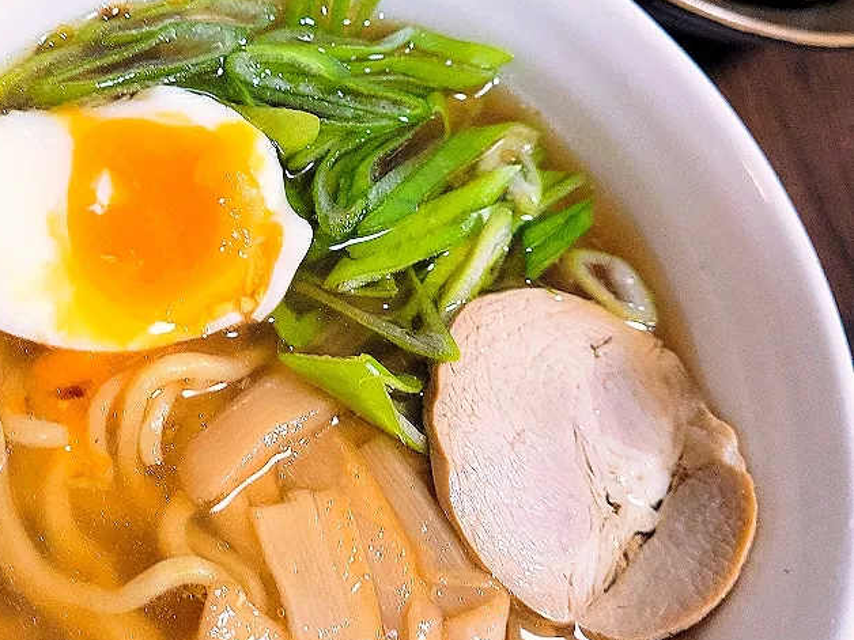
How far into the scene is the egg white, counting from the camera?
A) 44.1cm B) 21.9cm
B
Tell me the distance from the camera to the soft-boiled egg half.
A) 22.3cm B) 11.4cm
A
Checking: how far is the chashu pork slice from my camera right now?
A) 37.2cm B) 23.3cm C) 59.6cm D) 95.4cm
B
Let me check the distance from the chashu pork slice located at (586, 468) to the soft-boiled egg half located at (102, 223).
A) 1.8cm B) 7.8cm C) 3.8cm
B
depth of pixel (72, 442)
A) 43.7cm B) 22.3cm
B
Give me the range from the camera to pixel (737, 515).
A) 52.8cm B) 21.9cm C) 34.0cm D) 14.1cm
B
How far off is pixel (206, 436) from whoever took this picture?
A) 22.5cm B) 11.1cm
A
